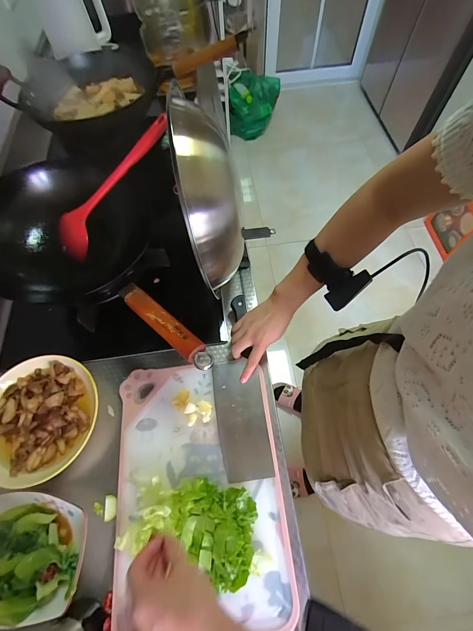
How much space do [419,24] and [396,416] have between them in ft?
7.109

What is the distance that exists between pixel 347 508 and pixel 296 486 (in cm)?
64.2

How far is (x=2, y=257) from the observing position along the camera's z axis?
465 millimetres

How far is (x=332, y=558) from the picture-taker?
109.1cm

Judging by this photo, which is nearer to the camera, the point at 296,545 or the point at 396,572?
the point at 296,545

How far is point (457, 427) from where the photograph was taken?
0.762ft

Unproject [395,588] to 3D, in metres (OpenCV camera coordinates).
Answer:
(0.556, 0.953, 1.013)

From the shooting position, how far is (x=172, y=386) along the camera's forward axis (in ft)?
1.695

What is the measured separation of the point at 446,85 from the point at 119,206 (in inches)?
64.50

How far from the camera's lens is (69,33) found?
0.844m

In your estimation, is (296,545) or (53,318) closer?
(296,545)

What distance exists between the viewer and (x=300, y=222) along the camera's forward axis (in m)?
1.621

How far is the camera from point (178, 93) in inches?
16.55

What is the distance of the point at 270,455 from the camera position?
1.507ft

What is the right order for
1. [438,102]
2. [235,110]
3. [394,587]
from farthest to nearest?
[235,110] > [438,102] > [394,587]

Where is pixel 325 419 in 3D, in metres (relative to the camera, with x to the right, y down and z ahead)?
(0.171, 0.200, 0.560)

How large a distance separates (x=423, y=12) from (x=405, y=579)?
8.321 ft

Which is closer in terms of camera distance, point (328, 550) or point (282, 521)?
point (282, 521)

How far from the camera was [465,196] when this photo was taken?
10.54 inches

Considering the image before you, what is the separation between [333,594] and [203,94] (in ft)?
5.907

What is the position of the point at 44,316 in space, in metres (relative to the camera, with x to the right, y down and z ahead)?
(-0.403, 0.002, 0.609)

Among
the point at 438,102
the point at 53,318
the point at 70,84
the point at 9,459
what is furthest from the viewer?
the point at 438,102

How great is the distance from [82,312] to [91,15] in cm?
101.7
